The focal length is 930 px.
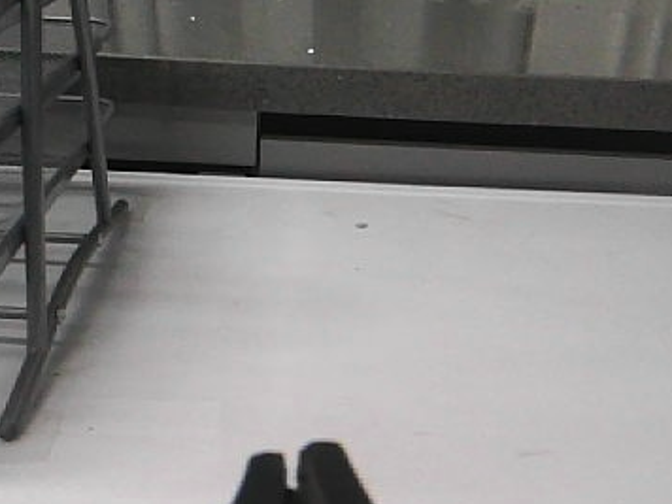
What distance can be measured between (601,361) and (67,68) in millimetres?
348

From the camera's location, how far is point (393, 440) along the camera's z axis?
1.460ft

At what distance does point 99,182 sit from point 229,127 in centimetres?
15.3

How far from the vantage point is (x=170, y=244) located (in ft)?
2.055

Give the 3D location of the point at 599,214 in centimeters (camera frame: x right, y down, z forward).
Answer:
(20.0, -2.9, 72.4)

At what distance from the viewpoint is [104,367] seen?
1.587 feet

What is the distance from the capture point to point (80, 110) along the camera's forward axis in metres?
0.610

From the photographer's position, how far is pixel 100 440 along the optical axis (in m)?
0.427

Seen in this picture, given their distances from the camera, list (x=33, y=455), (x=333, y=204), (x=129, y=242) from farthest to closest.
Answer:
(x=333, y=204), (x=129, y=242), (x=33, y=455)

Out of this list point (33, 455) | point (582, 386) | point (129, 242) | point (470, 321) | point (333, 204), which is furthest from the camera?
point (333, 204)

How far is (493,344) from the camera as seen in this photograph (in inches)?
21.09

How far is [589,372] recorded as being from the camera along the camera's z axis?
515 mm

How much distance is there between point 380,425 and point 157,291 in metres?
0.181

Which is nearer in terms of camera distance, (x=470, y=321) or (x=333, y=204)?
(x=470, y=321)

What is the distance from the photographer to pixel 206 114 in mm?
730

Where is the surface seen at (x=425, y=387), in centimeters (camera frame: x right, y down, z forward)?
(4.7, 7.1, 49.0)

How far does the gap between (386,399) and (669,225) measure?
1.113ft

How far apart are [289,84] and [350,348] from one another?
0.274 meters

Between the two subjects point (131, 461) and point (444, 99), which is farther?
point (444, 99)

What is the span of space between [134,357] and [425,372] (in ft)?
0.515

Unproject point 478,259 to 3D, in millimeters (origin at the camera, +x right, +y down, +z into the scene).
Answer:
(97, 5, 637)

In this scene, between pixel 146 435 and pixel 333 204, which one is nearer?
pixel 146 435

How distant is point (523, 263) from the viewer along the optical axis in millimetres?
636
